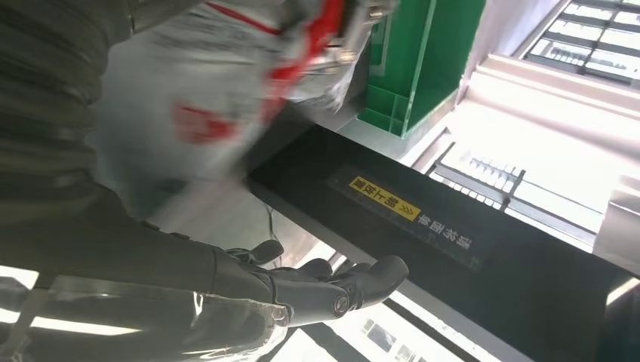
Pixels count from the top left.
Give the depth of pixel (369,256) relative to the camera. In mm, please. Just the number.
Answer: 326
